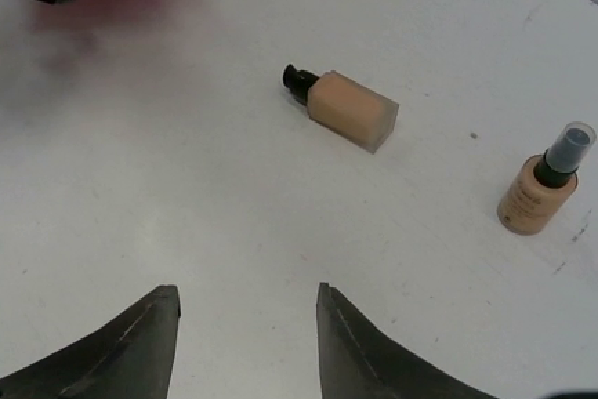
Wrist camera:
> Sideways adjustment for the bottle?
right: 7 in
> Tell me whether the foundation tube sits left of the fingers.
no
> How far is the bottle beyond where the jaws currently end, along the gripper axis?
approximately 7 in
> how far do the fingers have to go forward to get to the foundation tube
approximately 11 in
